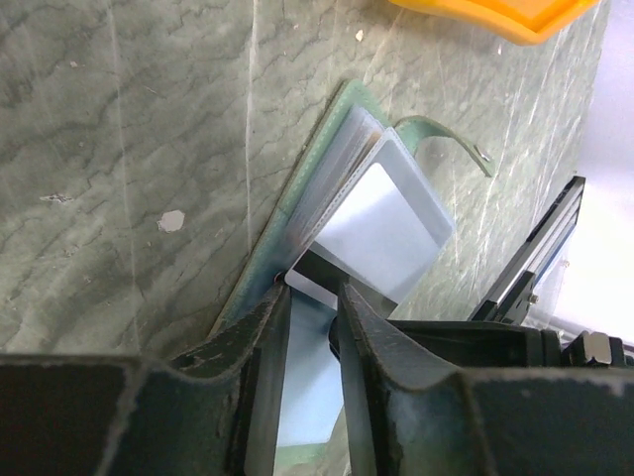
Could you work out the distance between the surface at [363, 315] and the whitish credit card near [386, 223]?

About 67 millimeters.

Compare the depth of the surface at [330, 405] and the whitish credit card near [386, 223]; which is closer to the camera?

The whitish credit card near [386, 223].

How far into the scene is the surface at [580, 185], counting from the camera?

About 522 millimeters.

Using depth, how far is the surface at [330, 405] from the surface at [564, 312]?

About 645 millimeters.

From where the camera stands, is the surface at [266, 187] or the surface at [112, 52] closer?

The surface at [112, 52].

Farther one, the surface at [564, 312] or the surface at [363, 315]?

The surface at [564, 312].

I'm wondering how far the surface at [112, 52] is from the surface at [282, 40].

About 53 millimeters.

